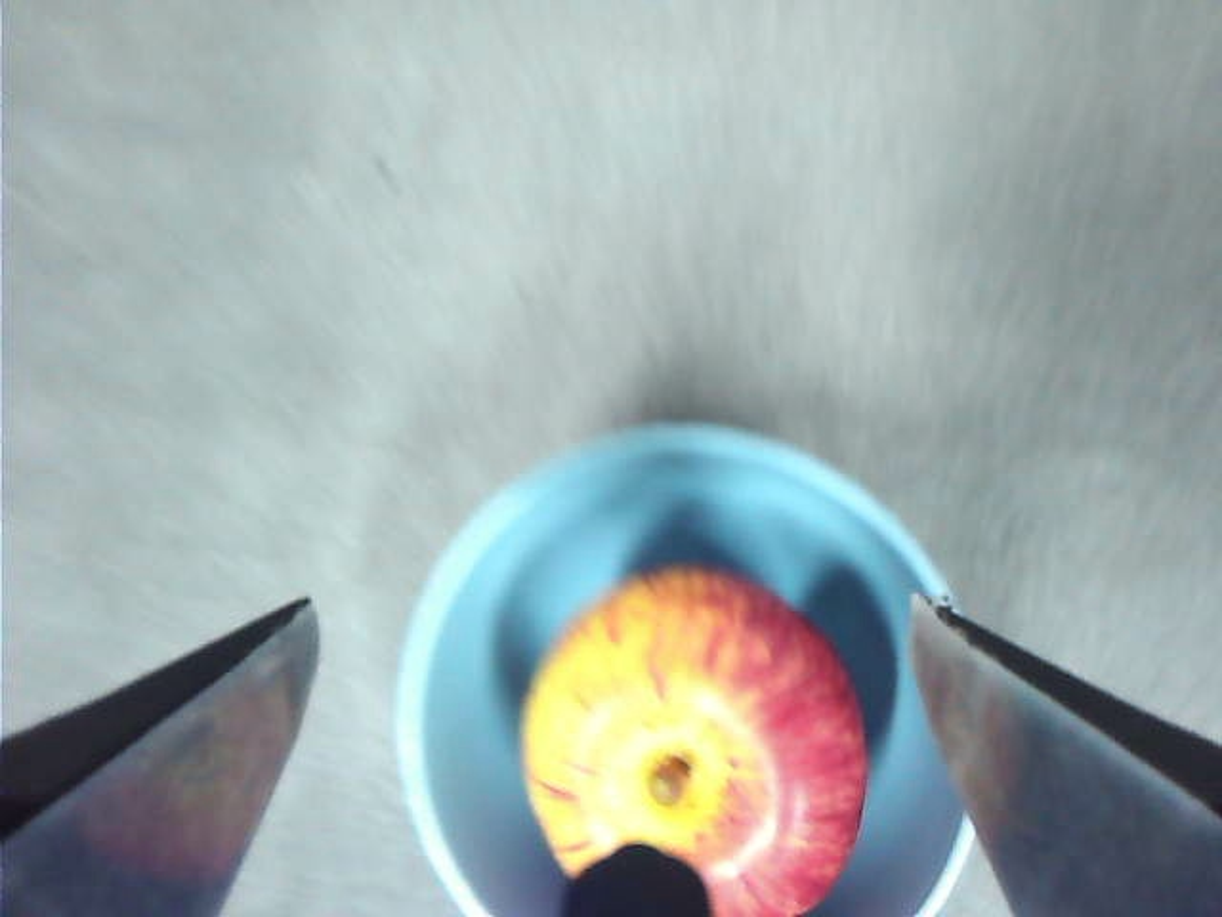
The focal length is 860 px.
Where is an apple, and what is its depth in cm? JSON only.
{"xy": [697, 734], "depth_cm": 16.8}
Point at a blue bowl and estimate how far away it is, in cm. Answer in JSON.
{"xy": [480, 669], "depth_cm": 20.8}
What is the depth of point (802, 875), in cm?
16.6
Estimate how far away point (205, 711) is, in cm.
9.5
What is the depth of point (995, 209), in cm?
23.3
